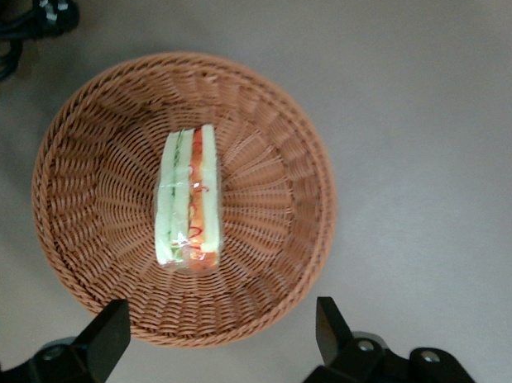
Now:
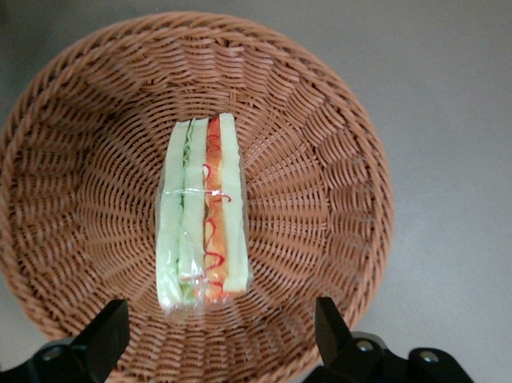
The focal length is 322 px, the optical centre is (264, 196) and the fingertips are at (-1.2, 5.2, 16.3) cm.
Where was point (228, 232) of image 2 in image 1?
[205, 212]
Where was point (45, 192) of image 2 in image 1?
[72, 189]
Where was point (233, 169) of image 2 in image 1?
[211, 168]
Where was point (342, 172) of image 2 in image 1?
[298, 168]
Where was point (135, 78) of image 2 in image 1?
[136, 100]
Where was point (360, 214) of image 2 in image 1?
[312, 199]
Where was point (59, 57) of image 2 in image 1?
[82, 88]
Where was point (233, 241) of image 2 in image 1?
[209, 218]
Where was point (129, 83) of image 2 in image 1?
[132, 105]
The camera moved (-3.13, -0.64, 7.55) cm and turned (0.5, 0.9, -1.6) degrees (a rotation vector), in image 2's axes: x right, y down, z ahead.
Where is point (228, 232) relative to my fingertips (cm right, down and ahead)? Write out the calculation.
Match in image 1: (205, 212)
Lens distortion: small
Corrected for the turn = (205, 212) rotated by (-0.5, -0.9, 1.6) degrees = (199, 213)
Shift in x = 199 - 228 = -29 px
Pixels from centre = 199 - 264 = -65 px
Depth = (focal length * move right - pixels from centre * move ahead) / shift = (322 * (-3.13) - (-65) * 7.55) / (-29) = (-1007.86 - (-490.75)) / (-29) = -517.11 / (-29) = 17.8 cm
Right of the camera = (x - centre x) * depth / focal length = (228 - 264) * 17.8 / 322 = -2.0 cm
Down from the camera = (y - centre y) * depth / focal length = (232 - 196) * 17.8 / 322 = 2.0 cm
Offset = (right, down, depth) - fingertips = (-2.0, 2.0, 17.8) - (-1.2, 5.2, 16.3) = (-0.8, -3.2, 1.5) cm
Between the fingers? no
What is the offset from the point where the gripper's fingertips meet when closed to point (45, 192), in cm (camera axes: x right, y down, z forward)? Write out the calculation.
Match in image 1: (72, 189)
Lens distortion: small
Corrected for the turn = (72, 189) rotated by (-0.5, -0.9, 1.6) degrees = (65, 186)
Shift in x = 65 - 45 = 20 px
Pixels from centre = 65 - 264 = -199 px
Depth = (focal length * move right - pixels from centre * move ahead) / shift = (322 * (-3.13) - (-199) * 7.55) / 20 = (-1007.86 - (-1502.45)) / 20 = 494.59 / 20 = 24.7 cm
Right of the camera = (x - centre x) * depth / focal length = (45 - 264) * 24.7 / 322 = -16.8 cm
Down from the camera = (y - centre y) * depth / focal length = (192 - 196) * 24.7 / 322 = -0.3 cm
Offset = (right, down, depth) - fingertips = (-16.8, -0.3, 24.7) - (-1.2, 5.2, 16.3) = (-15.6, -5.5, 8.4) cm
Between the fingers? no
